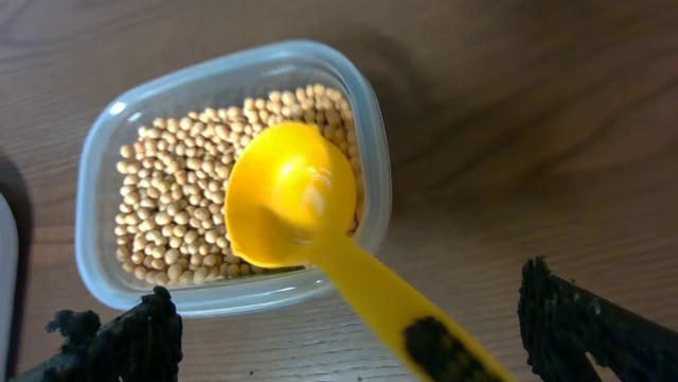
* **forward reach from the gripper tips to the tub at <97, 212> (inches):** 3.4
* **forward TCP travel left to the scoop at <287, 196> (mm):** 85
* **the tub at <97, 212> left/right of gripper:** left
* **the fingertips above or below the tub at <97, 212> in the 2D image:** below
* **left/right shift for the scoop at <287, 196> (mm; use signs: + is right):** -25
